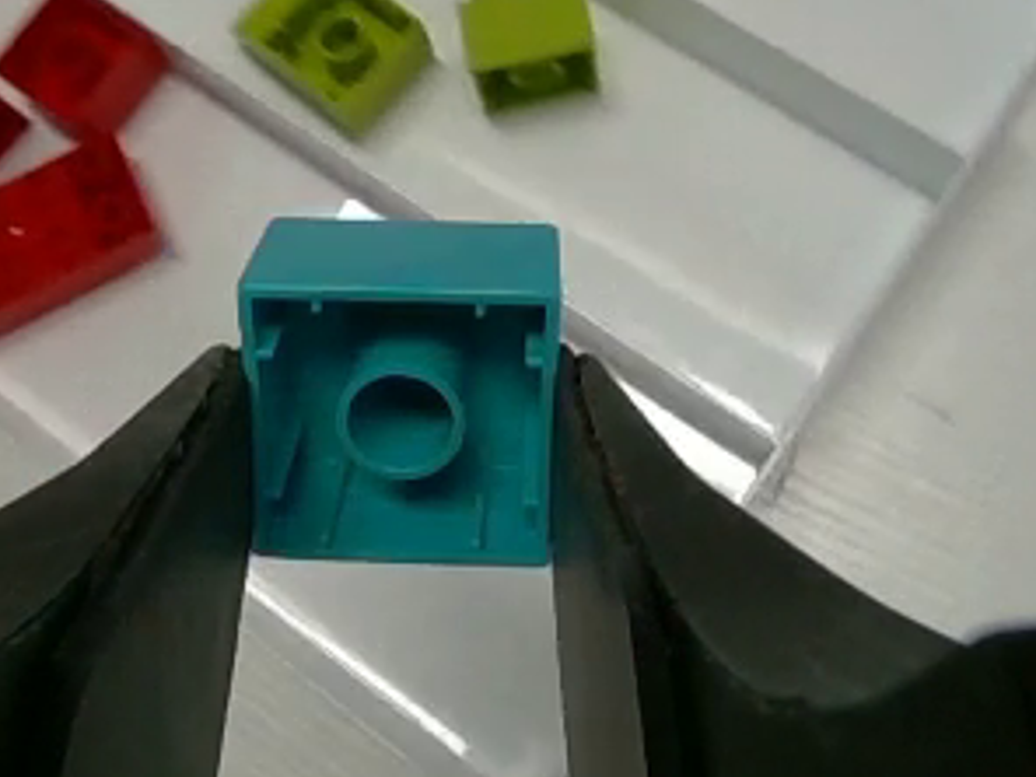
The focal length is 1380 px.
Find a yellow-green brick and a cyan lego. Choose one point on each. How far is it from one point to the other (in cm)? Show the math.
Yellow-green brick: pixel (334, 36), depth ≈ 36.0 cm
Cyan lego: pixel (404, 337), depth ≈ 13.9 cm
Offset in the image plane ≈ 6.8 cm
Depth offset = 36.0 − 13.9 = 22.1 cm
Straight-line distance = √(offset in the image plane² + depth offset²) = √(6.8² + 22.1²) = 23.1 cm
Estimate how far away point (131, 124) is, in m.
0.38
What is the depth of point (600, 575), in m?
0.10
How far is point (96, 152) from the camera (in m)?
0.35
